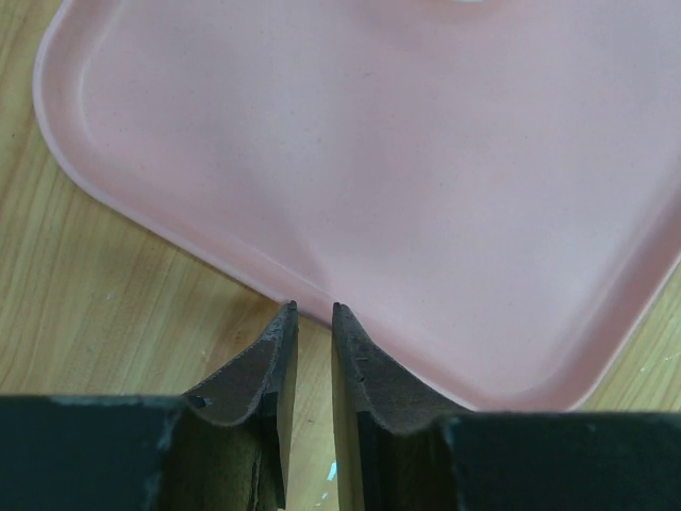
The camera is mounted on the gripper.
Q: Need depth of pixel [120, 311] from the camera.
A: It's about 15.0 cm away.
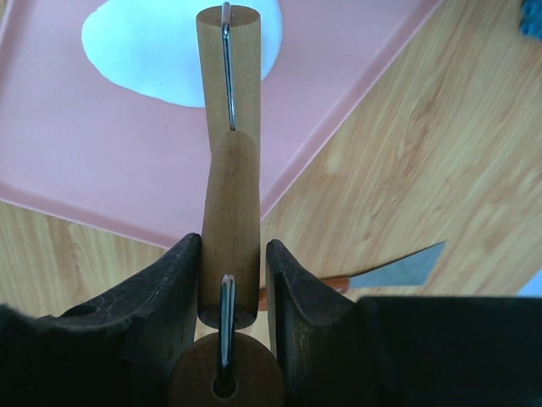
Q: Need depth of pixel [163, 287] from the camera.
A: It's about 9.2 cm away.
